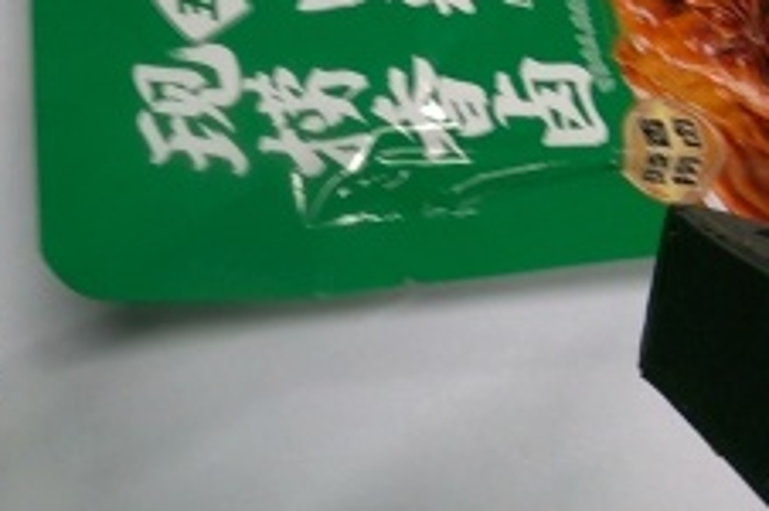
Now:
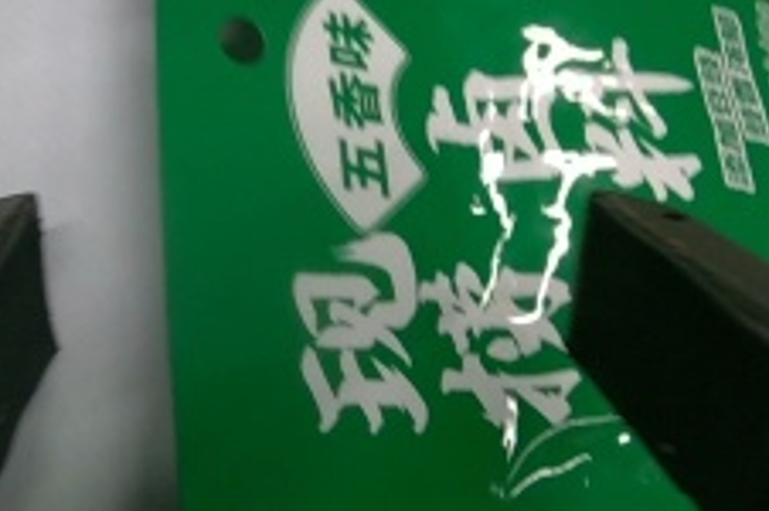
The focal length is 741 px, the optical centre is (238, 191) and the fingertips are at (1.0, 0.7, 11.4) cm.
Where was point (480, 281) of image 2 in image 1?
[296, 79]
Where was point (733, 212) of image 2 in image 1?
[512, 23]
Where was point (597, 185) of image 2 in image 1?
[393, 9]
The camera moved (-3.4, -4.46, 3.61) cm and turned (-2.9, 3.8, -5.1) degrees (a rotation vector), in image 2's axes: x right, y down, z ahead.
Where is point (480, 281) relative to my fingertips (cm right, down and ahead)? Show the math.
Match in image 1: (296, 79)
Lens distortion: small
Without the rotation = (296, 79) rotated by (2.9, -3.8, 5.1) degrees = (259, 44)
Parallax in y = 44 − 281 = -237 px
Pixels from centre = 44 − 191 = -147 px
Depth = (focal length × move down − pixels from centre × move ahead) / parallax = (741 × (-4.46) − (-147) × 3.61) / (-237) = (-3304.86 − (-530.67)) / (-237) = -2774.19 / (-237) = 11.7 cm
Right of the camera = (x − centre x) × depth / focal length = (480 − 238) × 11.7 / 741 = 3.8 cm
Down from the camera = (y − centre y) × depth / focal length = (281 − 191) × 11.7 / 741 = 1.4 cm
From the fingertips = (right, down, depth) − fingertips = (3.8, 1.4, 11.7) − (1.0, 0.7, 11.4) = (2.8, 0.7, 0.3) cm
Between the fingers? maybe
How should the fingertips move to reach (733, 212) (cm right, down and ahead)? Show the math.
Match in image 1: (512, 23)
Lens distortion: small
Without the rotation = (512, 23) rotated by (2.9, -3.8, 5.1) degrees = (476, 10)
Parallax in x = 476 − 733 = -257 px
Pixels from centre = 476 − 238 = 238 px
Depth = (focal length × move right − pixels from centre × move ahead) / parallax = (741 × (-3.4) − 238 × 3.61) / (-257) = (-2519.4 − 859.18) / (-257) = -3378.58 / (-257) = 13.1 cm
Right of the camera = (x − centre x) × depth / focal length = (733 − 238) × 13.1 / 741 = 8.8 cm
Down from the camera = (y − centre y) × depth / focal length = (212 − 191) × 13.1 / 741 = 0.4 cm
From the fingertips = (right, down, depth) − fingertips = (8.8, 0.4, 13.1) − (1.0, 0.7, 11.4) = (7.8, -0.3, 1.7) cm
Between the fingers? no
